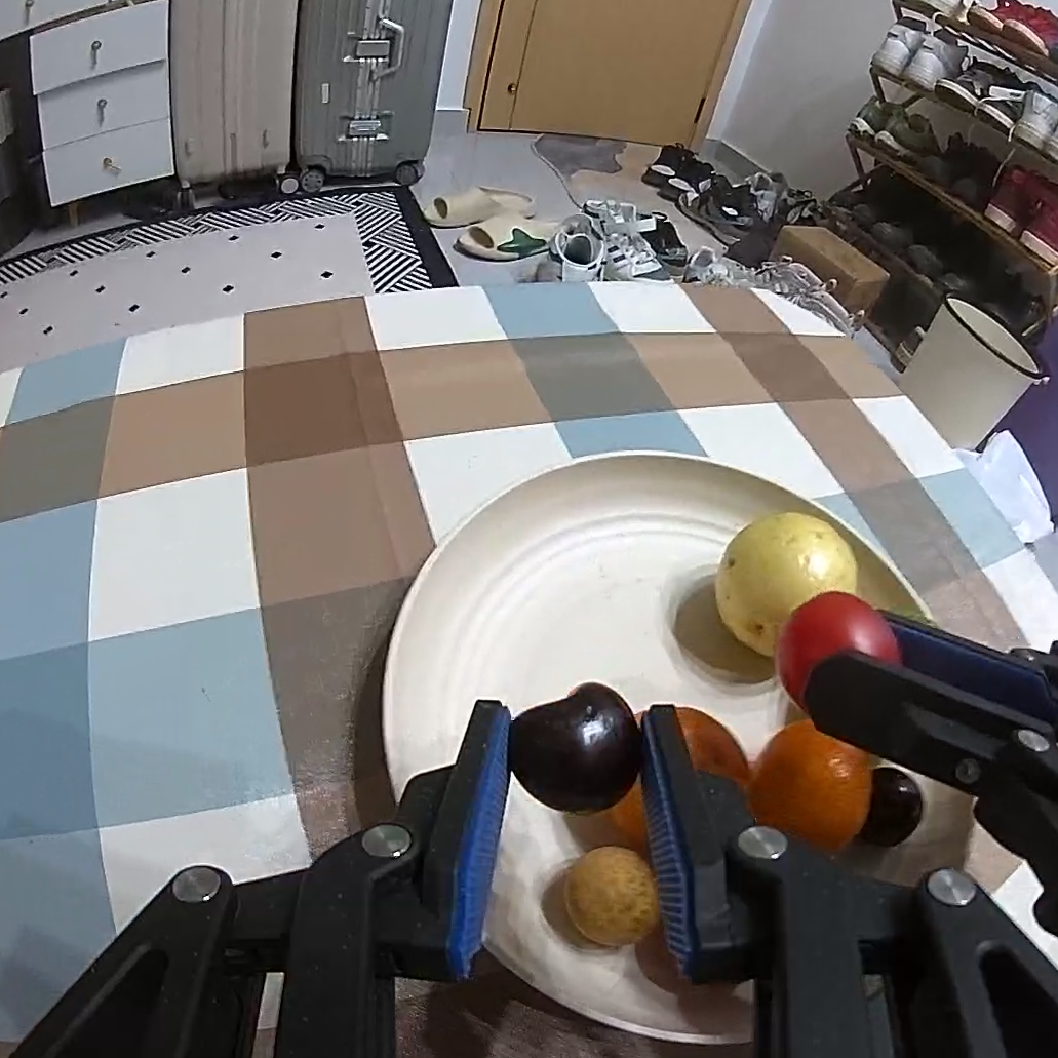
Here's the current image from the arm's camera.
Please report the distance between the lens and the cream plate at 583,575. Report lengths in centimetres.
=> 21.5 cm
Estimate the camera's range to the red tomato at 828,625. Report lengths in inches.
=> 5.3 in
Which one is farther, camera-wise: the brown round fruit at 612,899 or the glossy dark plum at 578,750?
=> the brown round fruit
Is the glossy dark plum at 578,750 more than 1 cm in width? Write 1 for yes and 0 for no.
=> 1
